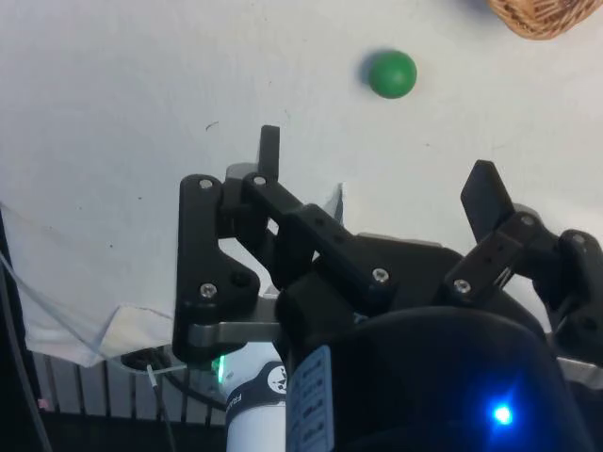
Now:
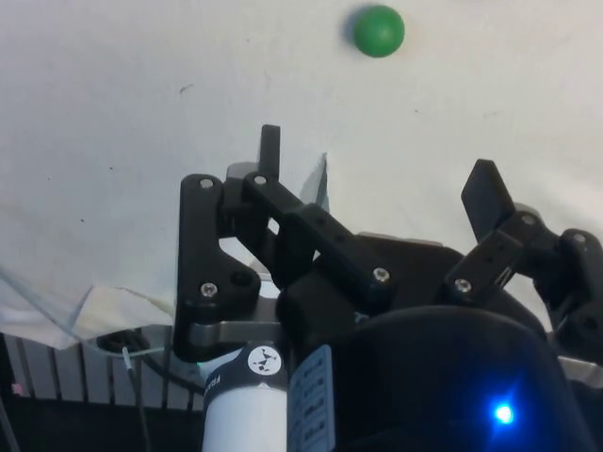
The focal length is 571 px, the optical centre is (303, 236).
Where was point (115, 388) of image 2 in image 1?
[137, 403]
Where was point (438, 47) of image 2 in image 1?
[448, 87]
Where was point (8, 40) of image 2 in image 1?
[47, 82]
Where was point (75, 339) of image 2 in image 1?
[102, 357]
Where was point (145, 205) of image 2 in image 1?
[170, 232]
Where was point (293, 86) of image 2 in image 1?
[311, 122]
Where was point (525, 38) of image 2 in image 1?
[530, 78]
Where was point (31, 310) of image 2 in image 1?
[60, 329]
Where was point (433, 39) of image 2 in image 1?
[443, 79]
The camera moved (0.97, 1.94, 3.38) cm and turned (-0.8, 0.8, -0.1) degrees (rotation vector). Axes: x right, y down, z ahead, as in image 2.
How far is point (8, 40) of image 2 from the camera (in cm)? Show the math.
In image 1: (47, 82)
Lens distortion: small
Without the rotation = (47, 82) rotated by (0.8, -0.8, 0.1) degrees = (37, 72)
Parallax in y = 72 - 40 = 32 px
Pixels from centre = 72 - 236 = -164 px
Depth = (focal length × move down - pixels from centre × move ahead) / parallax = (571 × 1.94 - (-164) × 3.38) / 32 = (1107.74 - (-554.32)) / 32 = 1662.06 / 32 = 51.9 cm
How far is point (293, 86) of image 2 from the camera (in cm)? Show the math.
In image 1: (311, 122)
Lens distortion: small
Without the rotation = (311, 122) rotated by (0.8, -0.8, 0.1) degrees = (303, 114)
Parallax in y = 114 - 86 = 28 px
Pixels from centre = 114 - 236 = -122 px
Depth = (focal length × move down - pixels from centre × move ahead) / parallax = (571 × 1.94 - (-122) × 3.38) / 28 = (1107.74 - (-412.36)) / 28 = 1520.1 / 28 = 54.3 cm
